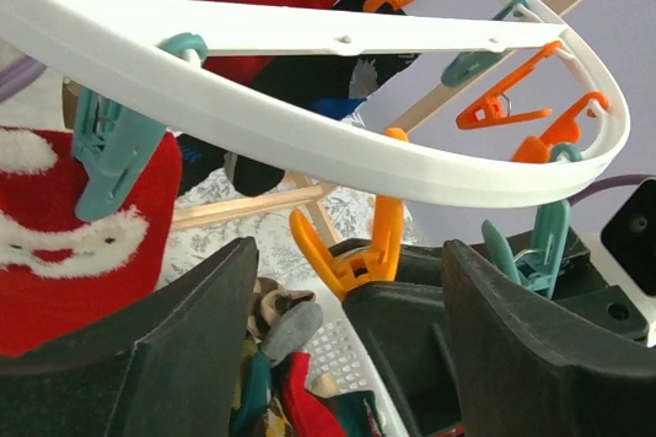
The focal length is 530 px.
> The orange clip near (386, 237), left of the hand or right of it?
right
